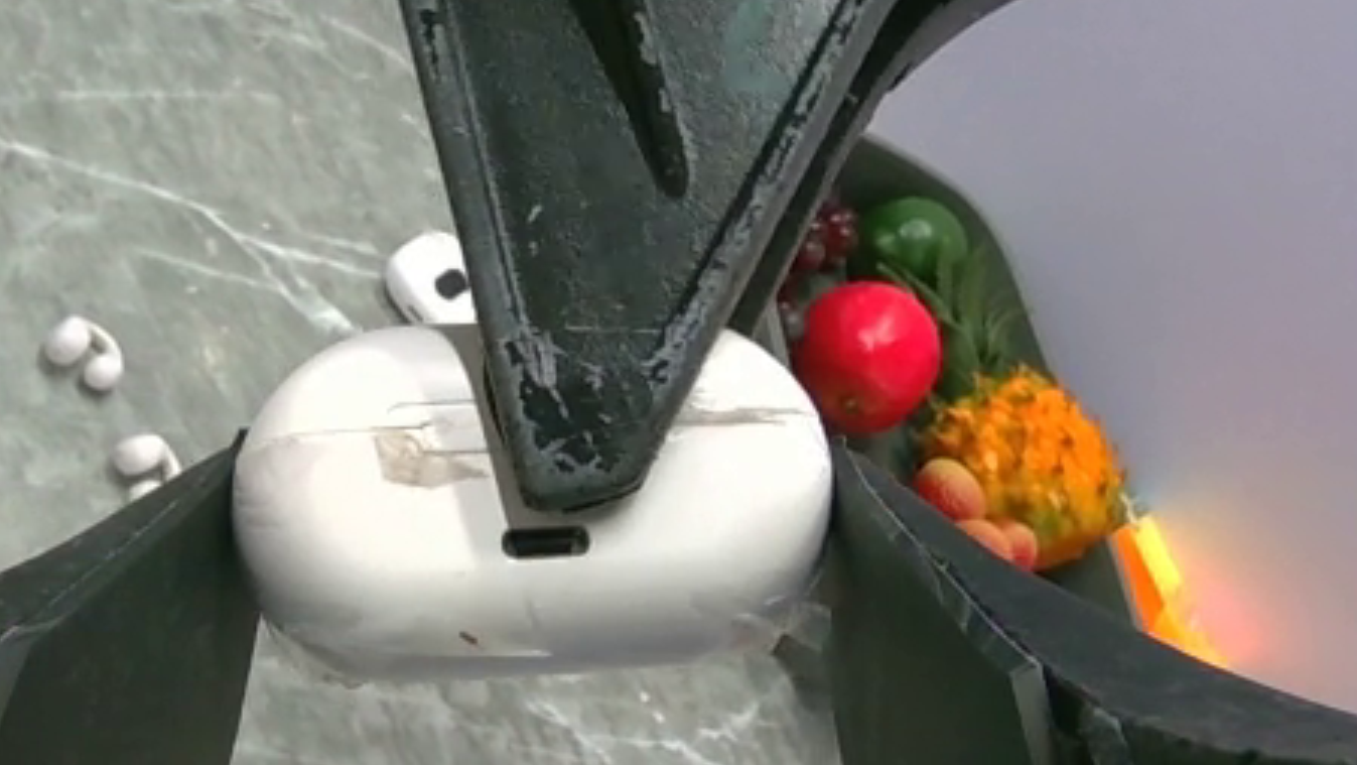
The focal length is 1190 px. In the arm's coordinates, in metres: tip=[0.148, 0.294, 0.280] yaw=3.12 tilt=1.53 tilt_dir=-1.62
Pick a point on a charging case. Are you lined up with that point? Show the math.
Charging case: pixel (397, 560)
Where the gripper would land, going straight down: (535, 482)
Gap right in the image: about -0.022 m
Gap up in the image: about -0.019 m
Image right, in the arm's axes = (cos(yaw), sin(yaw)) = (cos(3.12), sin(3.12)) = (-1.000, 0.022)
Image up, in the arm's axes = (-sin(yaw), cos(yaw)) = (-0.022, -1.000)
Move = gap right * image right + gap up * image up = -0.022 * (-1.000, 0.022) + (-0.019) * (-0.022, -1.000) = (0.022, 0.019) m
Target = tip + move = (0.148, 0.294) + (0.022, 0.019) = (0.170, 0.313) m
Distance to move = sqrt(0.022^2 + 0.019^2) = 0.029 m
Lined up (within 0.02 m)? 0.029 >= 0.02, so no
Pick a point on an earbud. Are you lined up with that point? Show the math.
Earbud: pixel (77, 340)
Where the gripper would land, going straight down: (535, 482)
Gap right in the image: about -0.027 m
Gap up in the image: about 0.167 m
Image right, in the arm's axes = (cos(yaw), sin(yaw)) = (cos(3.12), sin(3.12)) = (-1.000, 0.022)
Image up, in the arm's axes = (-sin(yaw), cos(yaw)) = (-0.022, -1.000)
Move = gap right * image right + gap up * image up = -0.027 * (-1.000, 0.022) + 0.167 * (-0.022, -1.000) = (0.023, -0.168) m
Target = tip + move = (0.148, 0.294) + (0.023, -0.168) = (0.171, 0.126) m
Distance to move = sqrt(0.023^2 + (-0.168)^2) = 0.170 m
Lined up (within 0.02 m)? 0.170 >= 0.02, so no
